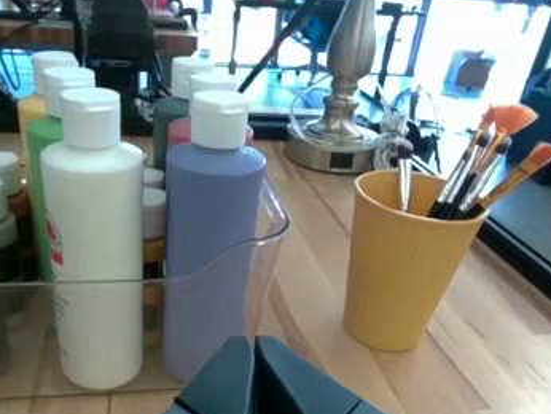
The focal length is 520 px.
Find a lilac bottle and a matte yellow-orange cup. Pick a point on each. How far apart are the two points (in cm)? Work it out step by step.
Lilac bottle: at (214, 167), depth ≈ 24.2 cm
Matte yellow-orange cup: at (410, 247), depth ≈ 30.2 cm
Gap in the image plane ≈ 12.0 cm
Depth gap = 30.2 - 24.2 = 6.0 cm
Distance = sqrt(gap in the image plane^2 + depth gap^2) = sqrt(12.0^2 + 6.0^2) = 13.4 cm
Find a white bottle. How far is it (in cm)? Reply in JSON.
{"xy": [91, 166], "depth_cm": 22.9}
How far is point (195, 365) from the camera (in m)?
0.297
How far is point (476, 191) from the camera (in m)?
0.295
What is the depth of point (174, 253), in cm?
27.2
